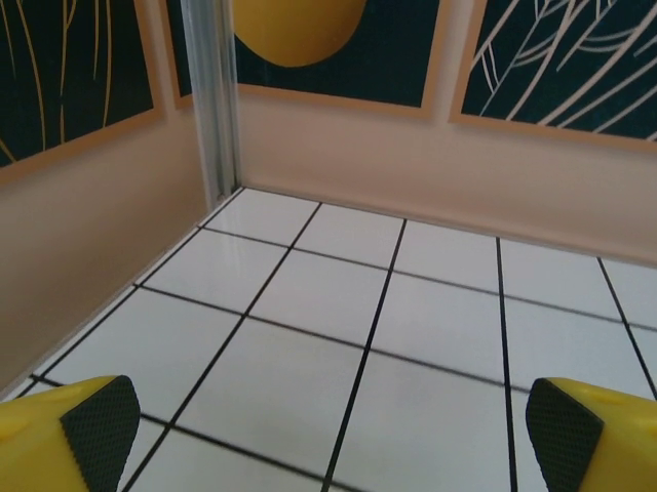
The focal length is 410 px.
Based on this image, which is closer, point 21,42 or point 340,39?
point 21,42

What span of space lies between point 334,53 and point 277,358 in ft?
1.05

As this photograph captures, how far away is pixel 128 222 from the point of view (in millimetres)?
382

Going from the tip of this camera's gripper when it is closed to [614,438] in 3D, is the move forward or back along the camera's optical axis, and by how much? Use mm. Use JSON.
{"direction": "back", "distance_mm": 27}

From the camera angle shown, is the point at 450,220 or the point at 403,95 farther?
the point at 450,220

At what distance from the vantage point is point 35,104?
11.28 inches

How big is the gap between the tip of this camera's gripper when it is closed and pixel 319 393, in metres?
0.18

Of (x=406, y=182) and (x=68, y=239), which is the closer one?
(x=68, y=239)

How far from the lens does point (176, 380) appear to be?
10.63 inches

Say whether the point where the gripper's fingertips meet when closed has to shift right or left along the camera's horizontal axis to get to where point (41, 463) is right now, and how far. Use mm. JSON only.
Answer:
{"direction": "left", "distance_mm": 48}

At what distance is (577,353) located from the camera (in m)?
0.31

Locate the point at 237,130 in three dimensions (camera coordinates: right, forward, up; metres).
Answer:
(-0.111, 0.504, 0.147)

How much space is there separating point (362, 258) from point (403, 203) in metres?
0.13

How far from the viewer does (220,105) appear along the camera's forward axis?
1.526 ft

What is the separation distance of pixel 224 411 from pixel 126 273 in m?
0.20

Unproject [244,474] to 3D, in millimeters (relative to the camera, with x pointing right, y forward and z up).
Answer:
(-45, 222, -125)

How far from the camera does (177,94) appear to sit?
1.398 feet

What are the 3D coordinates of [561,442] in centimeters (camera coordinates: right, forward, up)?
(4.8, 8.2, -3.9)

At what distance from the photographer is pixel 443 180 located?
46.5 cm

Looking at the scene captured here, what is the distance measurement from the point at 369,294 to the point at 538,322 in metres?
0.14

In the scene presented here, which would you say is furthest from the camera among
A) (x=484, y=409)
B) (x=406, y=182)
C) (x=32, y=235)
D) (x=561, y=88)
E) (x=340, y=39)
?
(x=406, y=182)

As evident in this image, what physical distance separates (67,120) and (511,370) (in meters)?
0.39

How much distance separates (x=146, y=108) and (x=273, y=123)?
0.15m

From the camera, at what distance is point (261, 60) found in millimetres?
456

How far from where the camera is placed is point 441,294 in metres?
0.36

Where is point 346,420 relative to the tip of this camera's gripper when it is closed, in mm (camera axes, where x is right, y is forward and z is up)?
(11, 158, -73)

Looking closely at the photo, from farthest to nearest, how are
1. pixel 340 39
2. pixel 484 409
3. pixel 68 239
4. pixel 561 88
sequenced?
pixel 340 39 > pixel 561 88 > pixel 68 239 > pixel 484 409
